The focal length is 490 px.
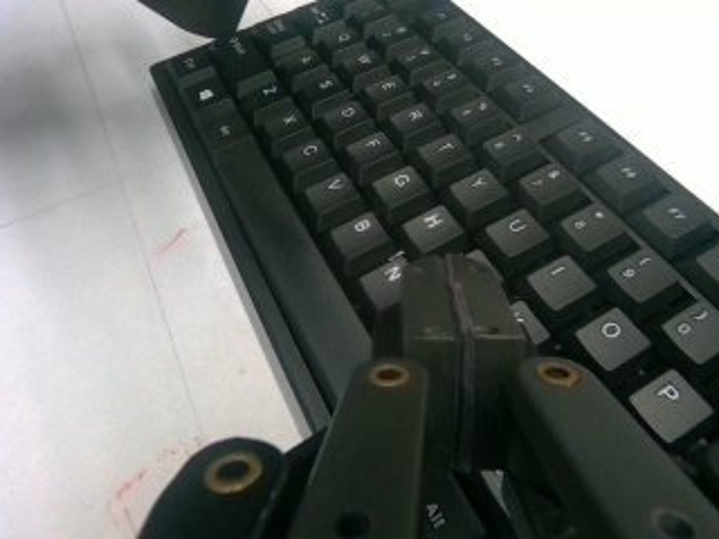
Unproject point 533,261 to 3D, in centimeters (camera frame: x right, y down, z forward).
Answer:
(4.8, -0.2, 13.1)

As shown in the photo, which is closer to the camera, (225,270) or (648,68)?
(225,270)

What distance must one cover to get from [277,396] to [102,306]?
68 mm

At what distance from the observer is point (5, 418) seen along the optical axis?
0.15 m

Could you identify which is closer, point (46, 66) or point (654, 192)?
point (654, 192)

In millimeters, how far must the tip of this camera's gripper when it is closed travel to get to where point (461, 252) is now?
31

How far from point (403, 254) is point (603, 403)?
86 mm

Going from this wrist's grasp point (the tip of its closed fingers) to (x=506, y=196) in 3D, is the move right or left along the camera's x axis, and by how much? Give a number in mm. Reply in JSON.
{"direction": "right", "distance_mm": 26}

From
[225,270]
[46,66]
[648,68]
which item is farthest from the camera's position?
[46,66]

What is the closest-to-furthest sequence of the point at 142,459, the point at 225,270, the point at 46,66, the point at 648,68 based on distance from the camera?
the point at 142,459
the point at 225,270
the point at 648,68
the point at 46,66

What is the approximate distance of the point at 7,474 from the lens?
0.448ft

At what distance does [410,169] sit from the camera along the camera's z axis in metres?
0.15

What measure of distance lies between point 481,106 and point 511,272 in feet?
0.22

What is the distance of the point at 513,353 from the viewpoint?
7.3 cm

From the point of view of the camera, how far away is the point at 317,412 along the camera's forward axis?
109 millimetres

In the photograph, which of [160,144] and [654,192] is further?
[160,144]

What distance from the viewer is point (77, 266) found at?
17.3 centimetres

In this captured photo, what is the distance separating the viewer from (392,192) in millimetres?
148

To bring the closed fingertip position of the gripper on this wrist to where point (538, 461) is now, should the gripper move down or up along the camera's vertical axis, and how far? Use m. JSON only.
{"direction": "down", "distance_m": 0.019}

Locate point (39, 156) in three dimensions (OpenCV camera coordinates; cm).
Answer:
(-12.8, -4.6, 20.7)

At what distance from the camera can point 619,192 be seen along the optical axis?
13.6cm

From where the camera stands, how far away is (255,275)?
147 millimetres

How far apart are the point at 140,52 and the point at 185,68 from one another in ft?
0.20

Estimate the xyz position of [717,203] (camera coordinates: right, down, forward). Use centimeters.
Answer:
(12.3, -2.3, 15.7)

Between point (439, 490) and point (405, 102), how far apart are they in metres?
0.13

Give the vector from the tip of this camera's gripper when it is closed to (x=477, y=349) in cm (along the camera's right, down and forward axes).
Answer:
(0.0, 0.6, -3.8)

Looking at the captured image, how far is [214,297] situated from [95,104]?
0.403ft
